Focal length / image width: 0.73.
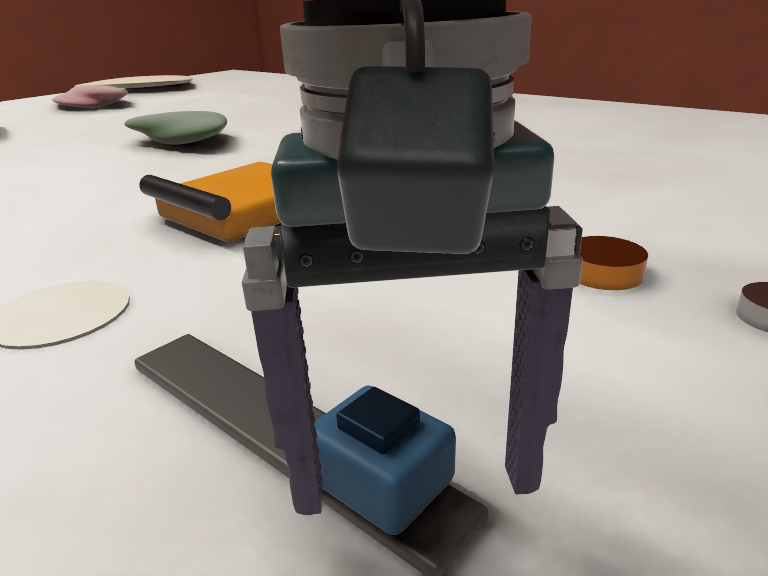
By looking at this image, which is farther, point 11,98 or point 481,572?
point 11,98

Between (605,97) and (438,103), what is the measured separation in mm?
3832

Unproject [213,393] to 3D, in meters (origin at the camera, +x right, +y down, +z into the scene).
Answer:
(-0.107, 0.066, 0.358)

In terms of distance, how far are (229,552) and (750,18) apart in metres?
3.583

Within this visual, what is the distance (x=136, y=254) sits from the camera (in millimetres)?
585

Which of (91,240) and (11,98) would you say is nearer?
(91,240)

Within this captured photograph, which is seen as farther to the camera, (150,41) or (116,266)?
(150,41)

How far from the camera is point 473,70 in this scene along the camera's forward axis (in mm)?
93

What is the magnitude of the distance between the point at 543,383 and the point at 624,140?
0.855 m

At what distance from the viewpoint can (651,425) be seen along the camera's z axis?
334mm

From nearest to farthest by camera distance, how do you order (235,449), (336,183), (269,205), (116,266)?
1. (336,183)
2. (235,449)
3. (116,266)
4. (269,205)

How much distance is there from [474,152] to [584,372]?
1.083 ft

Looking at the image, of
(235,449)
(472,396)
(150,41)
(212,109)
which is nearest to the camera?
(235,449)

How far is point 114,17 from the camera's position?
4285 millimetres

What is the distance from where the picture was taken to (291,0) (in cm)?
487.1

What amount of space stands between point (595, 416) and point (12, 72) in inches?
185.00

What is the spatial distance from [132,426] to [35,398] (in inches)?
3.23

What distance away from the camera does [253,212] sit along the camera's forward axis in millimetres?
604

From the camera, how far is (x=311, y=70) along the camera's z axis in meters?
0.143

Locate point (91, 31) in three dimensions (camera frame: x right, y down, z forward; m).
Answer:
(-2.152, -1.887, 4.192)

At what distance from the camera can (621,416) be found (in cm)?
34.1

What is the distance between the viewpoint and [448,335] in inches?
16.85

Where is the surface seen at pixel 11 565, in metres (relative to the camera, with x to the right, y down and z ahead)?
(-0.173, 0.129, 0.264)
